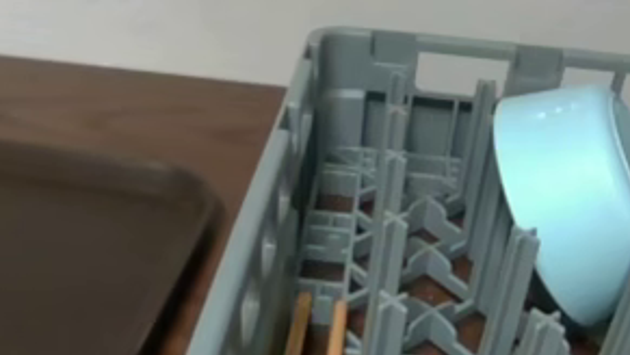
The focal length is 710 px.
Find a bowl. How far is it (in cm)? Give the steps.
Position in the image: (585, 193)
Opposite edges: (545, 91), (623, 286)
Apparent size = √((623 - 545)² + (286 - 91)²) = 210 px
Physical size ≈ 9.7 cm
Distance = focal length · physical size / apparent size = 710 · 9.7 / 210 = 32.8 cm
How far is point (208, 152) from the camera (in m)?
0.51
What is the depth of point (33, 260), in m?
0.39
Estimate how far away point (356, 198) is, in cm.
44.0
